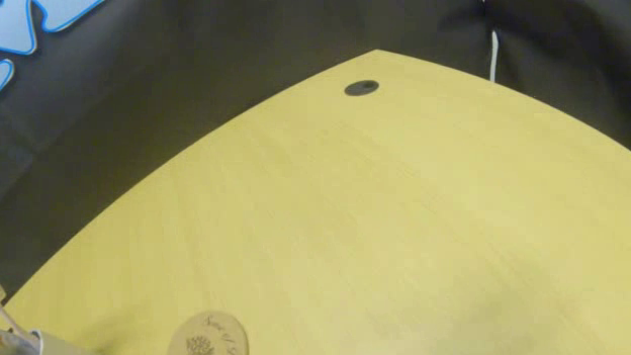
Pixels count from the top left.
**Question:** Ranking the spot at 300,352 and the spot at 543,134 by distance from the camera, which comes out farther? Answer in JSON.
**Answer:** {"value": "spot at 543,134"}

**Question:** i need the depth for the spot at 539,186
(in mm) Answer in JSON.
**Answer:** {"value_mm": 263}

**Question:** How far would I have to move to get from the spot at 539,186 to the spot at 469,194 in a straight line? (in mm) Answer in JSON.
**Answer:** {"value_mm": 72}

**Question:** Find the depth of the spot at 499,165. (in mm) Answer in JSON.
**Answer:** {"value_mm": 302}

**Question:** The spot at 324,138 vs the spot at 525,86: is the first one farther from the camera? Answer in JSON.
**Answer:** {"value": false}

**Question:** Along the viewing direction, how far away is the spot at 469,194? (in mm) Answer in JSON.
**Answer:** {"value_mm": 284}

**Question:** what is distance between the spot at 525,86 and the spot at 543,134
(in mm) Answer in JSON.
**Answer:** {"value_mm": 394}

